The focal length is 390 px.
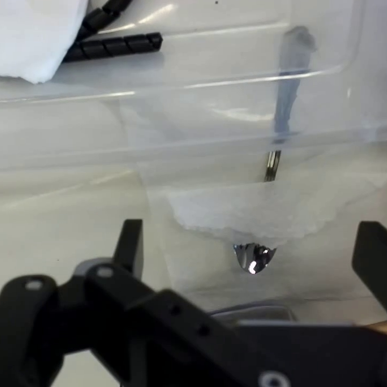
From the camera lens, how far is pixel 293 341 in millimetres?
91

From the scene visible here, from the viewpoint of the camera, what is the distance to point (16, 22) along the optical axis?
0.206 metres

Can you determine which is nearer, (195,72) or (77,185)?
(195,72)

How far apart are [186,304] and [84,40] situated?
0.598ft

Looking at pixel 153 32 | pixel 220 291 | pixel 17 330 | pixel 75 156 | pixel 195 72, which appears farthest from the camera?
pixel 220 291

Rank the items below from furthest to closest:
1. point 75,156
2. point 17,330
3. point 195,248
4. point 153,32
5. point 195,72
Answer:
point 195,248 → point 75,156 → point 195,72 → point 153,32 → point 17,330

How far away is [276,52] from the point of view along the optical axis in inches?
9.25

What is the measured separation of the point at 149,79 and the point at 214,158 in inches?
2.69

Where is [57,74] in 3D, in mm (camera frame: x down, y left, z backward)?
(-73, 83, -237)

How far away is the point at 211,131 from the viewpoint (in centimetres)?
25.9

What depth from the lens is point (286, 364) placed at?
0.080m

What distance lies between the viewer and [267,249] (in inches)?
12.01

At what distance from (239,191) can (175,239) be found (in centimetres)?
6.2

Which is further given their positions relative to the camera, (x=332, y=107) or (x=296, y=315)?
(x=296, y=315)

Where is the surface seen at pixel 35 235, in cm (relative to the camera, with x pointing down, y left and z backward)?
(3.3, 12.2, -29.8)

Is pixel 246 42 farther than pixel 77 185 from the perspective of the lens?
No

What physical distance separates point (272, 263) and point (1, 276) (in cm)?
22.1

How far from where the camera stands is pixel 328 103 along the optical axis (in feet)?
0.826

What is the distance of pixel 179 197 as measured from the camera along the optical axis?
284mm

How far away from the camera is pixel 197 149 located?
0.870ft

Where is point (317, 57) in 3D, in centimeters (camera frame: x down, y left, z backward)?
(-8.0, -7.3, -23.7)

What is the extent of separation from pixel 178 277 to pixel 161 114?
5.48 inches

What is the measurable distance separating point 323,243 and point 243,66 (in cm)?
15.1
